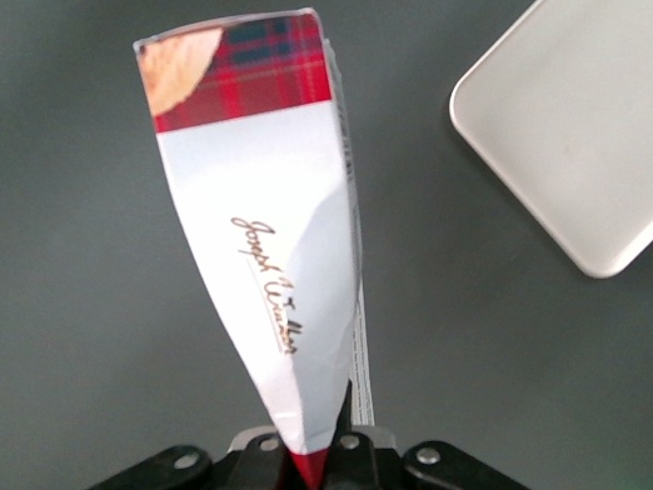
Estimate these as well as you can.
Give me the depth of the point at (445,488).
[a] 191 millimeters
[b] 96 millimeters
[b] 96 millimeters
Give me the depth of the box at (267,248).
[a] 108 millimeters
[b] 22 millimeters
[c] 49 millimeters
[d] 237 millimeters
[a] 108 millimeters
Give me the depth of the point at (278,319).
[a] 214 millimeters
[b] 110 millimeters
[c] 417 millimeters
[b] 110 millimeters
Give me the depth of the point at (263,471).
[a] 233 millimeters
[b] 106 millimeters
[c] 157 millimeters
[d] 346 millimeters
[b] 106 millimeters
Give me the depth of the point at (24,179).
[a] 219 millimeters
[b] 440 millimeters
[b] 440 millimeters
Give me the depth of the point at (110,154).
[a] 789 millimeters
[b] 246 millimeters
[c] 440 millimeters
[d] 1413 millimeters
[c] 440 millimeters
